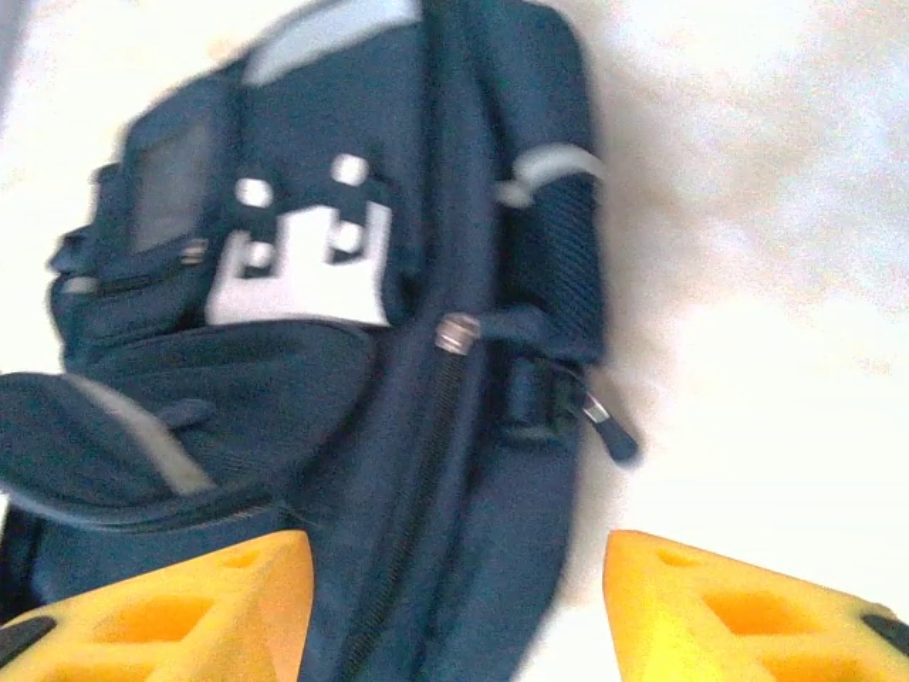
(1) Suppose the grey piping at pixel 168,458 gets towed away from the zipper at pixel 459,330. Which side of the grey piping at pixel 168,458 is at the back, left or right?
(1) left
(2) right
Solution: (2) right
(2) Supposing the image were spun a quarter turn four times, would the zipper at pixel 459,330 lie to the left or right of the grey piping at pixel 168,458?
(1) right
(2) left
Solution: (1) right
